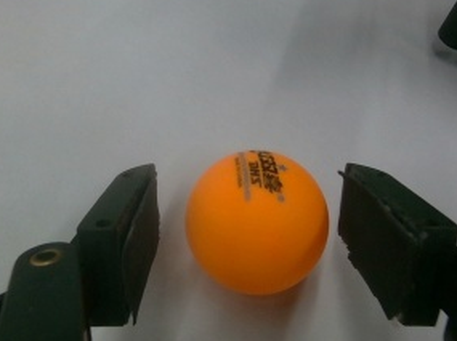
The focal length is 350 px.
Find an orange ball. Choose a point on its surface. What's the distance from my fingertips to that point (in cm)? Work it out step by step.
Where the fingertips would meet: pixel (244, 191), depth: about 11.4 cm
Orange ball: pixel (257, 220), depth: about 8.2 cm
Forward = object depth - fingertip depth = 8.2 - 11.4 = -3.2 cm
Right of the fingertips: about 0.0 cm
Down from the fingertips: about 0.5 cm
Straight-line distance = sqrt(forward^2 + right^2 + down^2) = sqrt((-3.2)^2 + 0.0^2 + 0.5^2) = 3.2 cm
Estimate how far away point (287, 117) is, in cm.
15.7
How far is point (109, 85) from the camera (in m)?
0.16
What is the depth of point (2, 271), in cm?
10.5
